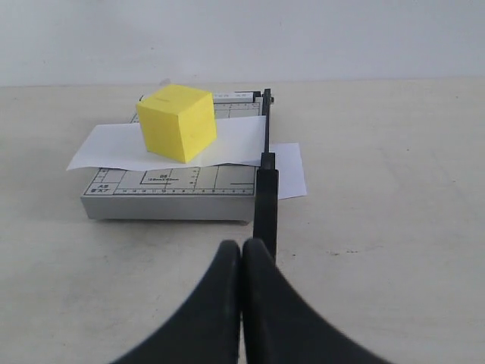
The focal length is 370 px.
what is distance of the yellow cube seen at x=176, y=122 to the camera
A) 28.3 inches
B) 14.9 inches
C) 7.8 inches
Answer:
B
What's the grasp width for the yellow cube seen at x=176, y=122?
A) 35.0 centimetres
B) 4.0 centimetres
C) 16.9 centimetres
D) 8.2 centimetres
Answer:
D
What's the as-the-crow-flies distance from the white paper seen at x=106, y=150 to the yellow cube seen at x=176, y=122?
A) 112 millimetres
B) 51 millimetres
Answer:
A
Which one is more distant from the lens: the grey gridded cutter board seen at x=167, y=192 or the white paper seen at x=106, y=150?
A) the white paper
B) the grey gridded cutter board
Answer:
A
